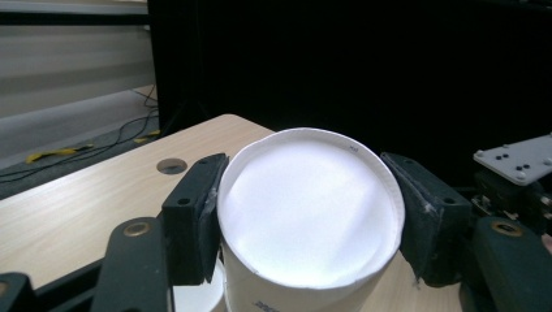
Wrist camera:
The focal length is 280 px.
Question: Between the point at column 531, row 193 and the point at column 104, row 82, which is nearer the lens?
Answer: The point at column 531, row 193

Question: farther from camera: the point at column 503, row 294 or the point at column 24, row 128?
Answer: The point at column 24, row 128

Question: The point at column 106, row 116: less than 1 m from camera?
Answer: No

Question: the depth at the point at column 68, row 95? I need it in metres. Round it.
Answer: 1.4 m

Question: Is the camera more than 0.1 m away from the point at column 518, row 196?
Answer: Yes

Question: Give an estimate of the distance between the point at column 104, row 82 and the point at column 68, row 95. I need it in metres. Round it.
Answer: 0.2 m

